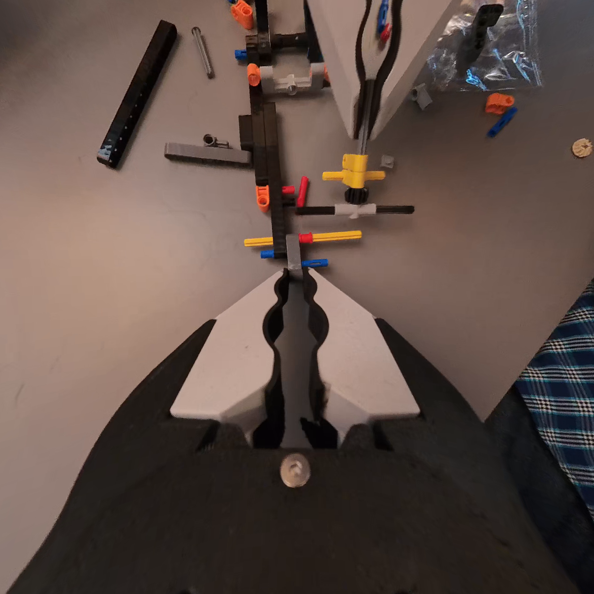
how far away is the loose long black beam at column 138, row 93 from the camera in this shot
(Unit: cm) A rough figure will do. Just the number.
=> 16
Tell me how far into the scene the short grey beam at column 294, row 252 sits, measured from the camera. (Unit: cm) A rough figure will do. Just the number.
=> 15
So how far is the grey axle at column 203, row 52 from the short grey beam at column 294, row 252 (cm)? A rough figure will do. Just the number.
=> 15
What's the z-distance of the loose red pin at column 302, row 191 from the camera (cm)? A rough figure will do. Just the number.
=> 16
Depth reading at the lego assembly at column 277, row 205 (cm)? A rough figure will do. Just the number.
=> 15
What distance is there between the small tan gear at column 582, row 148 and the loose long black beam at column 138, row 93 (cm)? A rough figure will do. Just the number.
=> 30
Does the spot at column 445, row 40 fall at a range of less than 40 cm from the camera? (Y/N)
=> Y
